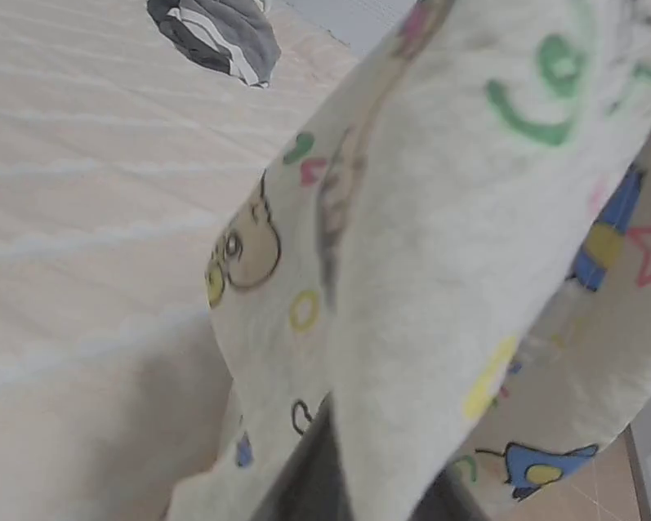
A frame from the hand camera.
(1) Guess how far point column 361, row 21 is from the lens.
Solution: About 145.2 cm.
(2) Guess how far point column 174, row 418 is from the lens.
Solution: About 21.4 cm.
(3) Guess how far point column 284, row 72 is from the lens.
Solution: About 91.3 cm.
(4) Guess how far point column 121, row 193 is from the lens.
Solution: About 31.5 cm.
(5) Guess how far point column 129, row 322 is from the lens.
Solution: About 23.6 cm.
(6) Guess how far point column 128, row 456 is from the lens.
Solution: About 19.2 cm.
